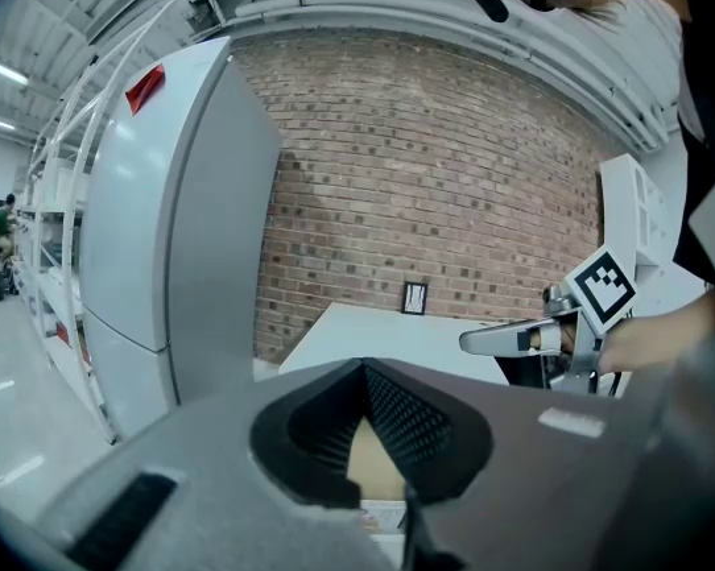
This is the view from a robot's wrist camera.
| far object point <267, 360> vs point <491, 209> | point <267, 360> |
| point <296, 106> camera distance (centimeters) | 78.4 |
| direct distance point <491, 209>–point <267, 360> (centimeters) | 140.7 |
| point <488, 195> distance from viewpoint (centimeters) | 84.0 |
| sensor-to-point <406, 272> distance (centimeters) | 90.7 |
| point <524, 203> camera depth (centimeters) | 83.8 |
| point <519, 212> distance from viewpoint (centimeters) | 84.7 |
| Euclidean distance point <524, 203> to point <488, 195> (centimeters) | 24.4 |
